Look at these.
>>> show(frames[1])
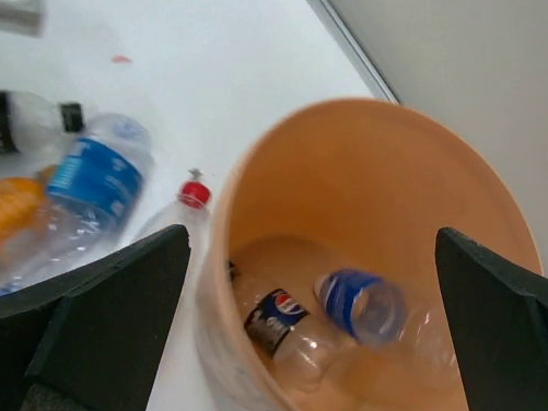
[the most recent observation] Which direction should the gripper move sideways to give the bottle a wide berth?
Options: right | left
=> left
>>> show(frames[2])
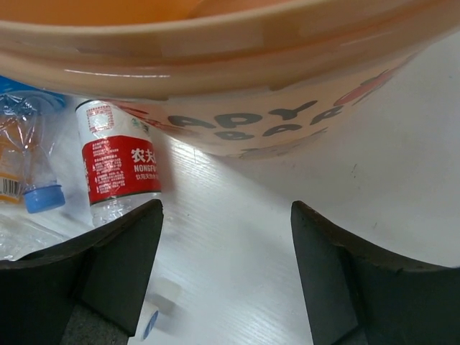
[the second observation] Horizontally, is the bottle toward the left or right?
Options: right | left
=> left
